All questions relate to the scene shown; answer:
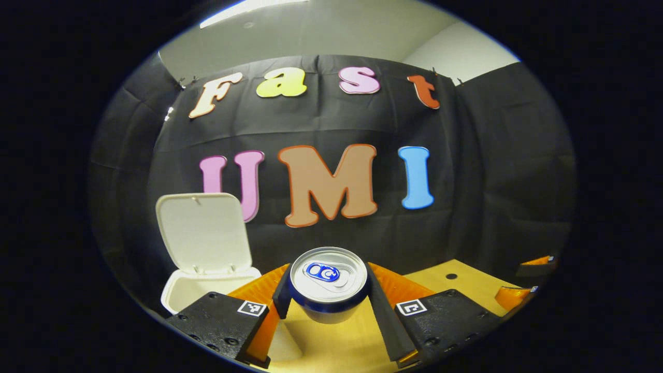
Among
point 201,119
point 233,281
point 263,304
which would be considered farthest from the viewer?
point 201,119

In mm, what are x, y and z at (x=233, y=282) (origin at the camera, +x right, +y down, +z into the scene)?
(-208, 228, 248)

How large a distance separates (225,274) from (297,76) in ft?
2.745

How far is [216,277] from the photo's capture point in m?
0.233

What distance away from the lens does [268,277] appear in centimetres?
10.6

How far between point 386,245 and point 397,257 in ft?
0.283

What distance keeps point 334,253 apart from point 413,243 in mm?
573

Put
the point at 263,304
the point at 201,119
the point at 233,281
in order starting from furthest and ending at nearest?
the point at 201,119 → the point at 233,281 → the point at 263,304

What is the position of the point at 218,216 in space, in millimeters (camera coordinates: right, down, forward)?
(-212, 61, 250)

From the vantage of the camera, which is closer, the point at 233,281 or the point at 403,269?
the point at 233,281

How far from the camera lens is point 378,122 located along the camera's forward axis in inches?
21.76

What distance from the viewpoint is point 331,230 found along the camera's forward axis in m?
0.556

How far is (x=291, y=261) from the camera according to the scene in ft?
1.809

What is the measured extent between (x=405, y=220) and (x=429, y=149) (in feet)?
1.105

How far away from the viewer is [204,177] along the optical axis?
0.523 meters

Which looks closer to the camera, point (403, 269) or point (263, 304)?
point (263, 304)

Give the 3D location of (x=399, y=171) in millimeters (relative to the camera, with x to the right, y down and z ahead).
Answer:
(249, -67, 561)

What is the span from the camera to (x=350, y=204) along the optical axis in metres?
0.553

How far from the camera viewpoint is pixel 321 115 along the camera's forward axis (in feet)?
1.825

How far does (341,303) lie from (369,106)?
2.186 feet

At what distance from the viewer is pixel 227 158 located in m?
0.531

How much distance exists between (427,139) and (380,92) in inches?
11.66

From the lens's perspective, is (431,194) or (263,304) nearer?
(263,304)
